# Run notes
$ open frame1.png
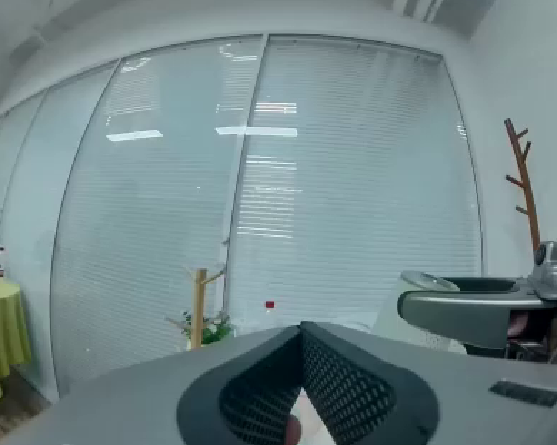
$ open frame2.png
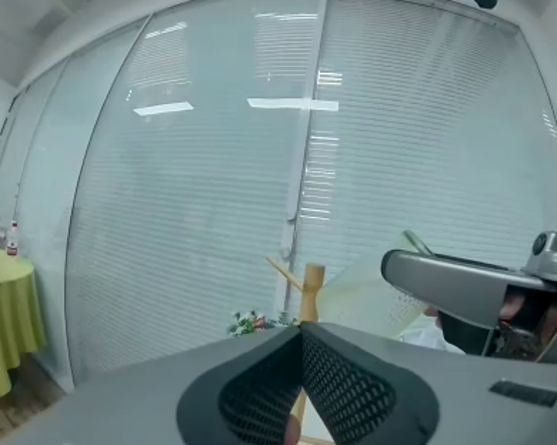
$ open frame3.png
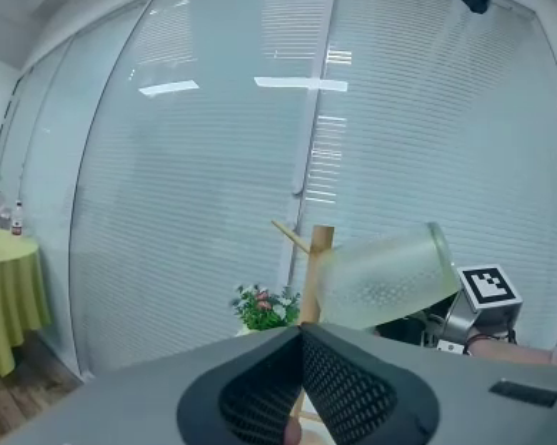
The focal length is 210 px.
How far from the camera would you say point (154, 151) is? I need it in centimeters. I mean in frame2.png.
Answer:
78.0 cm
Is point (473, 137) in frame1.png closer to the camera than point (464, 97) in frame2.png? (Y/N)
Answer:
N
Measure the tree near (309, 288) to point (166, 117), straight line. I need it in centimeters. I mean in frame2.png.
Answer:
90.0 cm
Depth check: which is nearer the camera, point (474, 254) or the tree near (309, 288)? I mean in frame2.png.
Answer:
The tree near (309, 288)
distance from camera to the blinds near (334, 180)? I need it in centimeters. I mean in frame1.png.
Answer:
83.7 cm
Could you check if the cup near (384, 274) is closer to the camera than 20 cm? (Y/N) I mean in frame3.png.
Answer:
Y
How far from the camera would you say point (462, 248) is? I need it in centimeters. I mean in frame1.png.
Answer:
72.0 cm
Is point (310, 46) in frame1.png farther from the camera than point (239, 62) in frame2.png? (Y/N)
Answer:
Y
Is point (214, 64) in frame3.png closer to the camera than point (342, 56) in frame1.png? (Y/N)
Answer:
Y
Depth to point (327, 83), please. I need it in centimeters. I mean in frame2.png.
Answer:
65.8 cm
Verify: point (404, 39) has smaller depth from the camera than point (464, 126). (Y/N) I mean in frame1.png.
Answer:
N
